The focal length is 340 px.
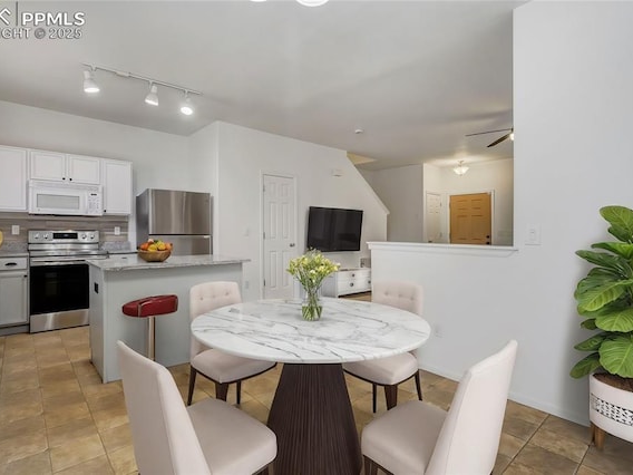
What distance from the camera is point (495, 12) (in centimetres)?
249

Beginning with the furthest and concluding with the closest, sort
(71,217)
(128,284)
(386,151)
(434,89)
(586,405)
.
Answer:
(386,151) > (71,217) > (434,89) > (128,284) > (586,405)

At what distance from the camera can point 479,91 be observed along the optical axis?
388cm

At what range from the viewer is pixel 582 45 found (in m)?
2.19

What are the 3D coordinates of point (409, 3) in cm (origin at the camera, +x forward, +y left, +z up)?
(235, -64, 161)

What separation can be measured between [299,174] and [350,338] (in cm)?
463

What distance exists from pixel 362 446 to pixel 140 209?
453 centimetres

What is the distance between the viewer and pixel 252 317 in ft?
5.85

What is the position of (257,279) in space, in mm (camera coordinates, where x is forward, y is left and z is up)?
(5167, 913, -647)

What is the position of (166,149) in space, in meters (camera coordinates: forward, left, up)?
(5.33, 2.43, 1.41)

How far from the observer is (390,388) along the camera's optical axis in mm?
1973

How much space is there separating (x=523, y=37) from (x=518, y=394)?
2.54 m

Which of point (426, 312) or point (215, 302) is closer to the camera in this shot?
point (215, 302)

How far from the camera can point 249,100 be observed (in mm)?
3991

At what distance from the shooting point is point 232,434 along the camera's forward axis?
1257 millimetres

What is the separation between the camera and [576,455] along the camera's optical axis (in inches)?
75.8

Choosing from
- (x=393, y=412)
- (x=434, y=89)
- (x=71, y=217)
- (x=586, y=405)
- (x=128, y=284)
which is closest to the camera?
(x=393, y=412)

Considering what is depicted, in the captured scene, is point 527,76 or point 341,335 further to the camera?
point 527,76

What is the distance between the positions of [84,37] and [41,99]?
76.3 inches

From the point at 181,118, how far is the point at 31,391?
357 centimetres

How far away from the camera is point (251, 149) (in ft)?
16.7

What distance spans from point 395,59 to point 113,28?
236 centimetres

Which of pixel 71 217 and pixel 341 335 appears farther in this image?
pixel 71 217
